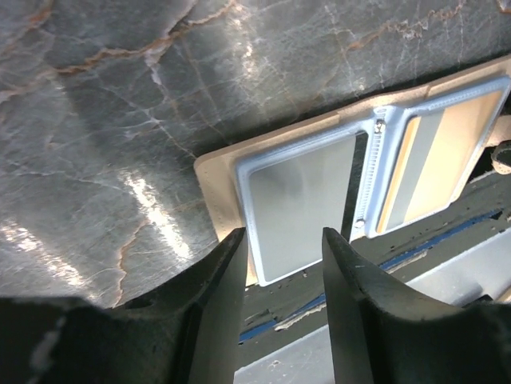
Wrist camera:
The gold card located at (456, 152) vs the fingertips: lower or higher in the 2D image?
higher
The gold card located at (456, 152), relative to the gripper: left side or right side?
right
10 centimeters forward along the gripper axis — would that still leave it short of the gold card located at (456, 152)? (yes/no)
no
